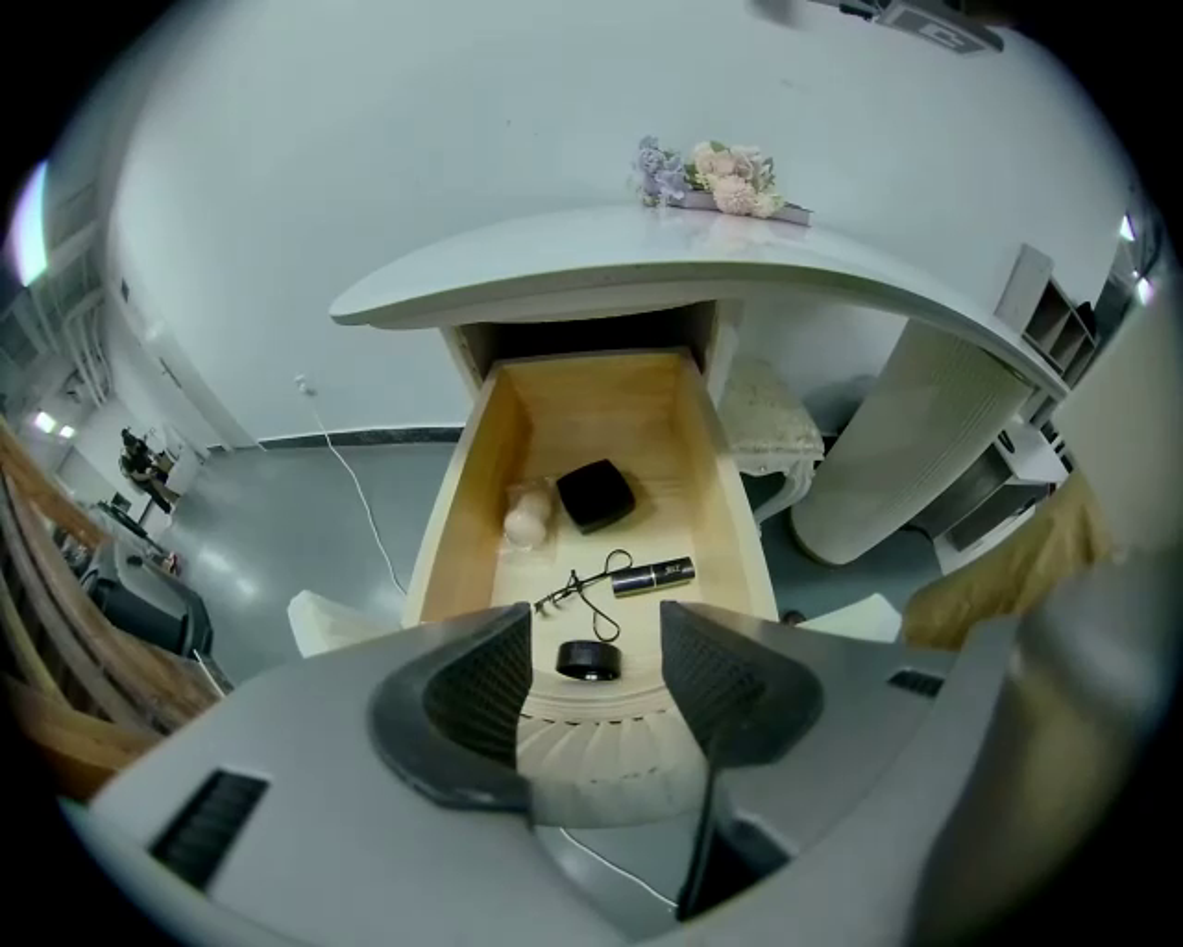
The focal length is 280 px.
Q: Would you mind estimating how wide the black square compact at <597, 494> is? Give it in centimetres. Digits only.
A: 6.8
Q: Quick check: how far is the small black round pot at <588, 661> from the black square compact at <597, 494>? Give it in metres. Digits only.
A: 0.154
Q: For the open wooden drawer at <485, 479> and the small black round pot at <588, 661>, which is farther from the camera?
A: open wooden drawer
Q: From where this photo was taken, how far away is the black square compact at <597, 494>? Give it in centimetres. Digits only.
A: 28.3
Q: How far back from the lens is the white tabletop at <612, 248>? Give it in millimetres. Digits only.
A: 117
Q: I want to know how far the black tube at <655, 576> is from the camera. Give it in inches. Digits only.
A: 9.4
